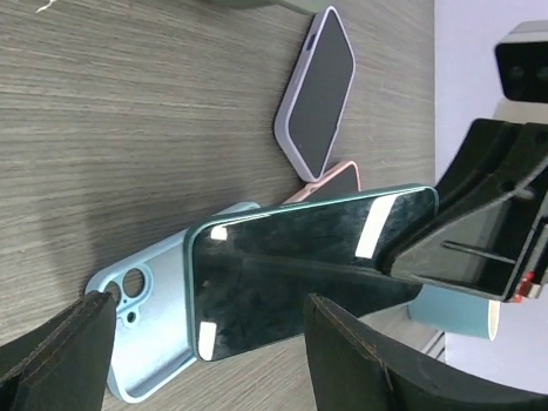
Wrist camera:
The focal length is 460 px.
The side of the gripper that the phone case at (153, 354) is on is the left.
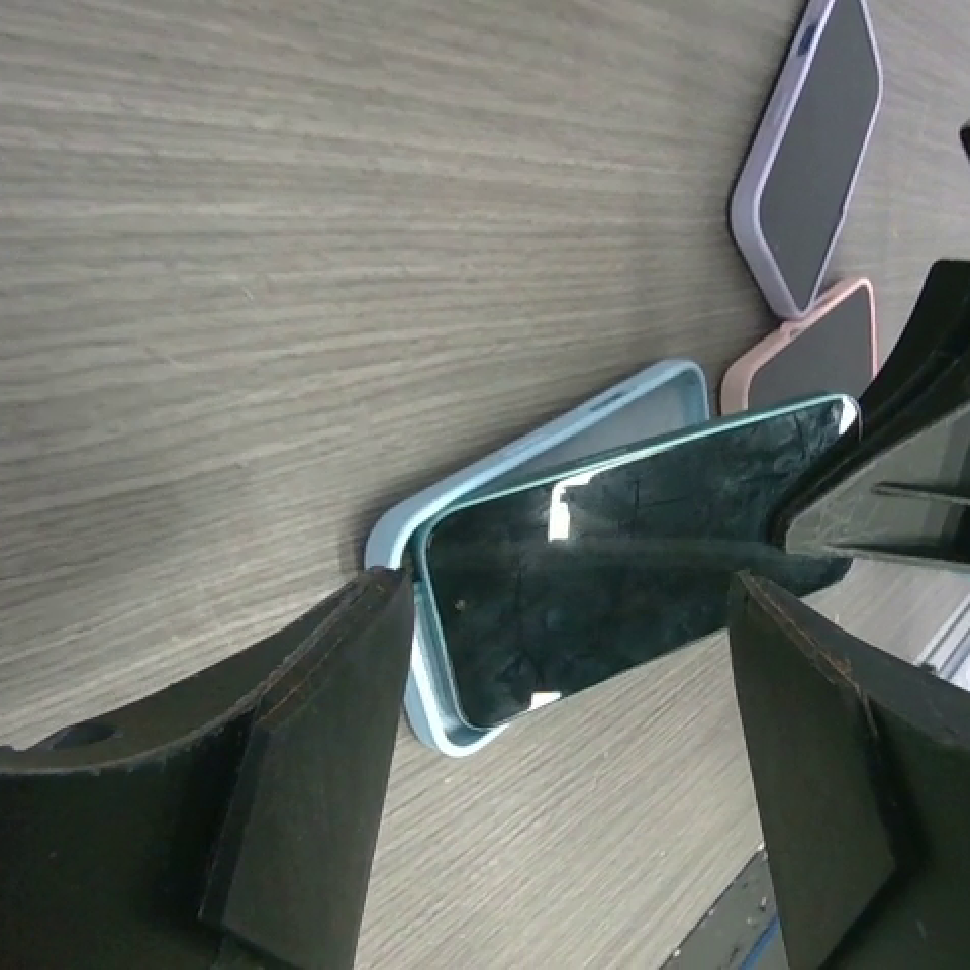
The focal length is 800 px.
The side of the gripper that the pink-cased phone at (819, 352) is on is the right.
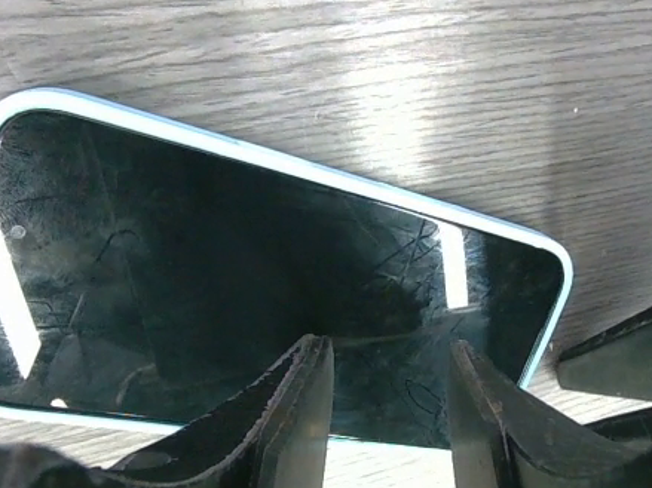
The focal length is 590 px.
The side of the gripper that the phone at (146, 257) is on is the left.
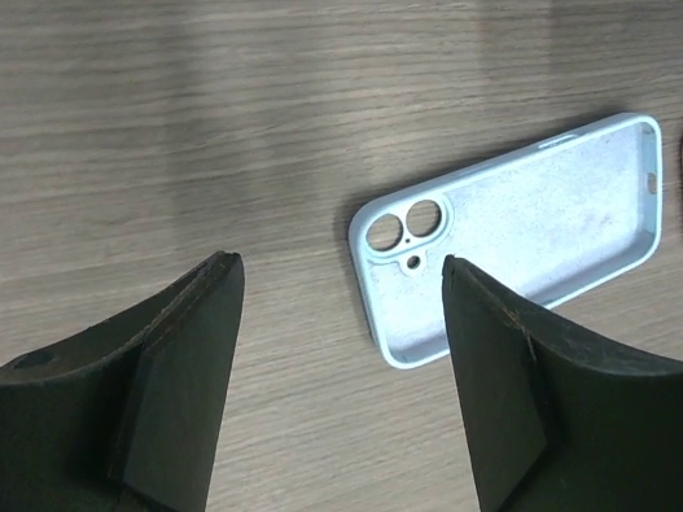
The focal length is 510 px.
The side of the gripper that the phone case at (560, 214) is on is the right.
